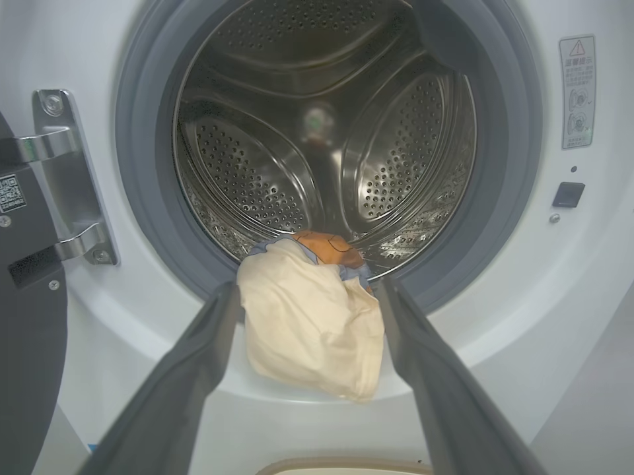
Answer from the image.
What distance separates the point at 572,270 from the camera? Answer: Measured from the camera, the point at 572,270 is 29.4 cm away.
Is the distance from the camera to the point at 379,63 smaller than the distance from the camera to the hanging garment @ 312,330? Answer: No.
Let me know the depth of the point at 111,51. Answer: The z-distance from the camera to the point at 111,51 is 21.6 cm.
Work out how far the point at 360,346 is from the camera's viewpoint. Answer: From the lens, the point at 360,346 is about 31.6 cm away.
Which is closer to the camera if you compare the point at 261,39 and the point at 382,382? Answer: Of the point at 261,39 and the point at 382,382, the one in front from the camera's view is the point at 382,382.
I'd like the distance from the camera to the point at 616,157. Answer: The camera is separated from the point at 616,157 by 25.5 cm.
